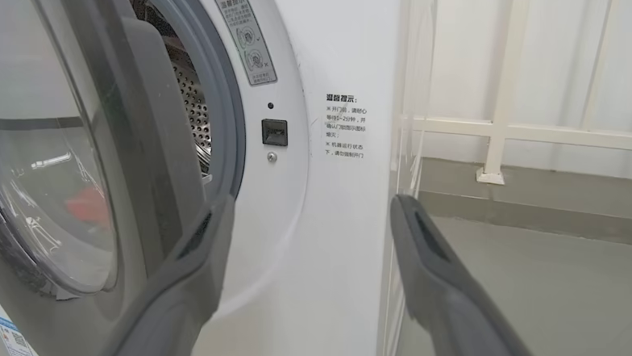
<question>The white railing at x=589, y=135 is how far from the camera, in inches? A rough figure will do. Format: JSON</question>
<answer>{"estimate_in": 43}</answer>
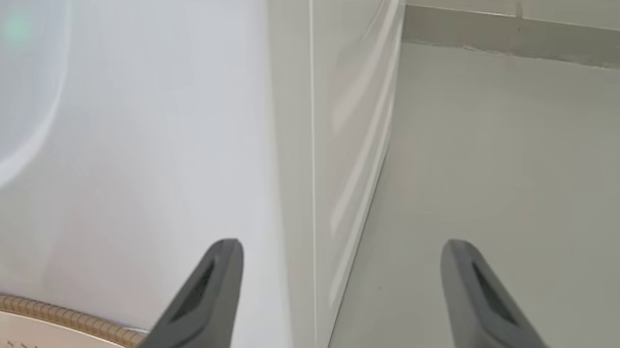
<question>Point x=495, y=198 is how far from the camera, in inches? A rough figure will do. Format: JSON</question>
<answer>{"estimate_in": 26}</answer>
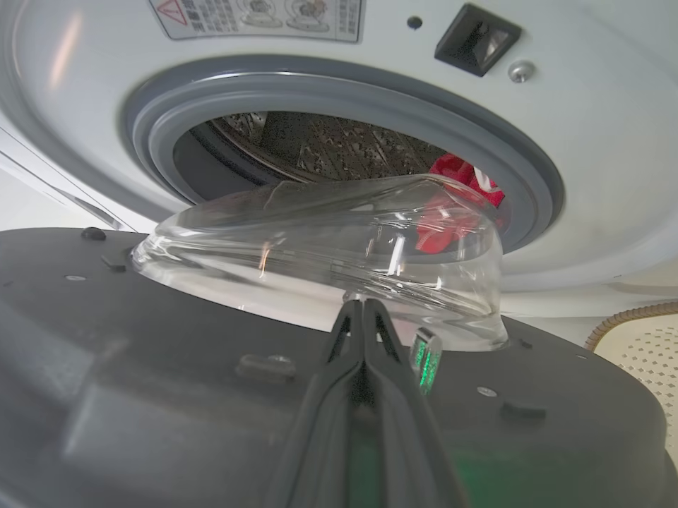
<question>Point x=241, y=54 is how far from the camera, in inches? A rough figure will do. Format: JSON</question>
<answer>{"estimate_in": 6}</answer>
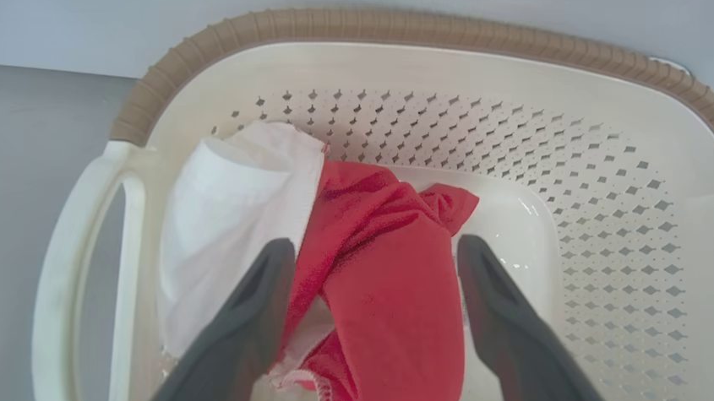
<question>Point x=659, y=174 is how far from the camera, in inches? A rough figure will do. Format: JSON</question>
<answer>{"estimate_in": 8}</answer>
